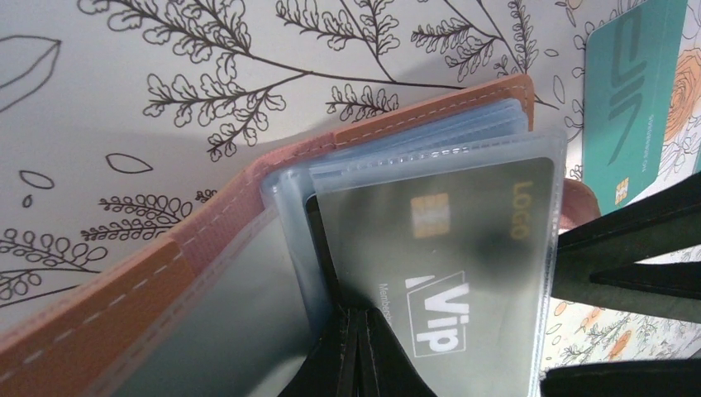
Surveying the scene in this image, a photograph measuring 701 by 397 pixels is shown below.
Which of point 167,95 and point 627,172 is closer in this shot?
point 167,95

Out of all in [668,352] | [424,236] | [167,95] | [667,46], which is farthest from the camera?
[668,352]

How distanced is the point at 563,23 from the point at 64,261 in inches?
5.24

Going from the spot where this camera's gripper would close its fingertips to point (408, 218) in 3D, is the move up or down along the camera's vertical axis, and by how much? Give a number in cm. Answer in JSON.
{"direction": "up", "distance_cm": 3.0}

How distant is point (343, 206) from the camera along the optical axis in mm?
79

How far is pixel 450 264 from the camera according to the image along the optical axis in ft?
0.285

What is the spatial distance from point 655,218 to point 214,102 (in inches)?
3.70

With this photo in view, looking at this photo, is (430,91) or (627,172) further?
(627,172)

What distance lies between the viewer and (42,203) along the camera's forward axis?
59 mm

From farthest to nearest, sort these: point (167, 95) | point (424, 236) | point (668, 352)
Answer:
point (668, 352) → point (424, 236) → point (167, 95)

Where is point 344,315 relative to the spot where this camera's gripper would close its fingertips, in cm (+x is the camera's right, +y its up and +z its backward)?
(-0.4, 0.6, 1.0)

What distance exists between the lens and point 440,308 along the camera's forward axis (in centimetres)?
9.4

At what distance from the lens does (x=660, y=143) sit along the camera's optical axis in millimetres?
155

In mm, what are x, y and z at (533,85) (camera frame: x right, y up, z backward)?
(53, 33, -105)

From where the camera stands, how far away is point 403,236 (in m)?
0.083

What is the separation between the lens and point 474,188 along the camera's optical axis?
0.077m

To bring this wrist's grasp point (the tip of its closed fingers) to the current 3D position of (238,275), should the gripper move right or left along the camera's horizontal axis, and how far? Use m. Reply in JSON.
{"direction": "left", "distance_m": 0.027}

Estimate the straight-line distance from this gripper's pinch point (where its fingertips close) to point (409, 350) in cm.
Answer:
1.8

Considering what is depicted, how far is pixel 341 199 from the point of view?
0.256 feet

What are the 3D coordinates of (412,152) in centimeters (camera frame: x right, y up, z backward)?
(1.4, 1.0, -8.0)

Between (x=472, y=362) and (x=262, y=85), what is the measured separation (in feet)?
0.311

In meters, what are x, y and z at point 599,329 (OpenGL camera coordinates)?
(0.141, -0.075, -0.202)

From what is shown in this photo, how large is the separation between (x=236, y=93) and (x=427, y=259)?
5.6cm

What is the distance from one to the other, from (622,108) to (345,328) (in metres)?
0.129

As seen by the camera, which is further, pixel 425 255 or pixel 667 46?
pixel 667 46

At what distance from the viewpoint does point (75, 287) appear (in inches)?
2.59
